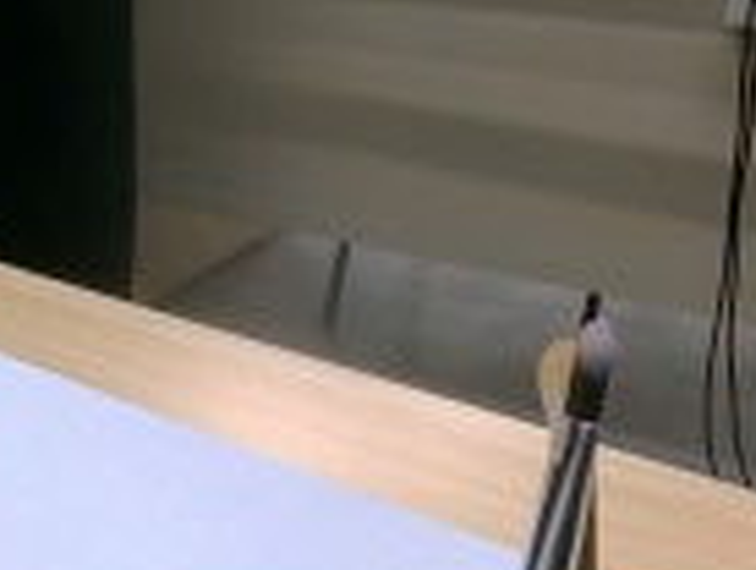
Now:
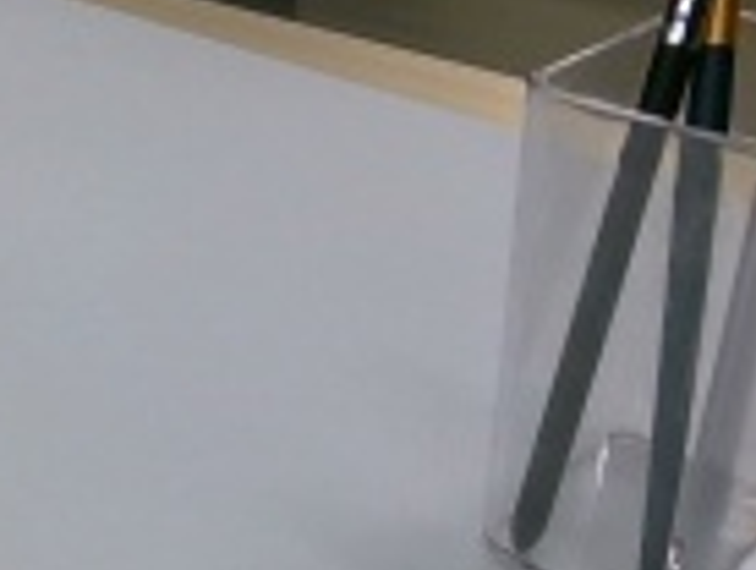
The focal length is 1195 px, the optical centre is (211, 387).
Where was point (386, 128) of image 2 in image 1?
[204, 488]
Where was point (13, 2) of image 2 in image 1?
out of view
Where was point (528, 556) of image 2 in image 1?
out of view
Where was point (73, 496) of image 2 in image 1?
out of view
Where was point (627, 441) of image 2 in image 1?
out of view
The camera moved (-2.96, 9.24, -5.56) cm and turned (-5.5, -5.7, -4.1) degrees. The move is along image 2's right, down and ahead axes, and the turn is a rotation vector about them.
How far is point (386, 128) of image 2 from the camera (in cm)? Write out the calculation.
In image 1: (204, 488)
Lens distortion: small
With the camera's turn undone = (204, 488) rotated by (5.5, 5.7, 4.1) degrees = (320, 377)
Disparity in y = 377 - 128 = 249 px
Pixels from centre = 377 - 387 = -10 px
Depth = (focal length × move down - pixels from centre × move ahead) / disparity = (1195 × 9.24 - (-10) × (-5.56)) / 249 = (11041.8 - 55.6) / 249 = 10986.2 / 249 = 44.1 cm
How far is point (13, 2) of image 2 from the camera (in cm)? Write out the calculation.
In image 1: out of view, so can't triangulate
Depth by eye ≈ 59.6 cm
